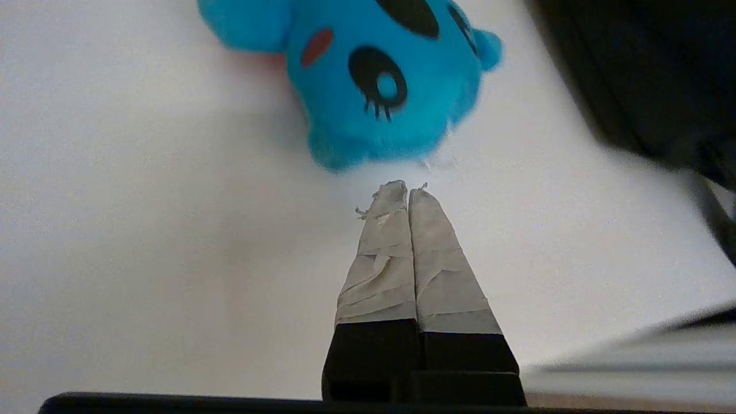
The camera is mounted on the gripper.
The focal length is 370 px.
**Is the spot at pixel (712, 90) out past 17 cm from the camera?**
Yes

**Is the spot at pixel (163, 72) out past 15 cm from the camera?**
Yes

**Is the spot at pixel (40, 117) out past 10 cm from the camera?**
Yes

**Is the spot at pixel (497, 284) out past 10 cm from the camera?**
Yes

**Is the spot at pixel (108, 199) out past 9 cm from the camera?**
Yes

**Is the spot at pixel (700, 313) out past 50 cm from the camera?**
No

